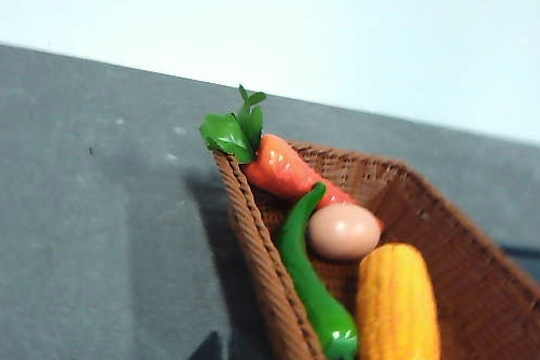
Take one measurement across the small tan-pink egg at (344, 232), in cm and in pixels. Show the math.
True size ≈ 4.5 cm
Endpoints: (344, 203), (344, 260)
Size in the image = 260 − 203 = 57 px
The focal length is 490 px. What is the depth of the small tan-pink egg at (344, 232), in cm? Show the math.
Distance from the camera = focal length × true size / size in the image = 490 × 4.5 / 57 = 38.7 cm
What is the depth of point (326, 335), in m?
0.267
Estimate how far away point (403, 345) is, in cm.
26.0
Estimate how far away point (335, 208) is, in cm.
37.9
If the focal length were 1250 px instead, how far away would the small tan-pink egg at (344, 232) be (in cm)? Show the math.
Distance from the camera = focal length × true size / size in the image = 1250 × 4.5 / 57 = 98.7 cm
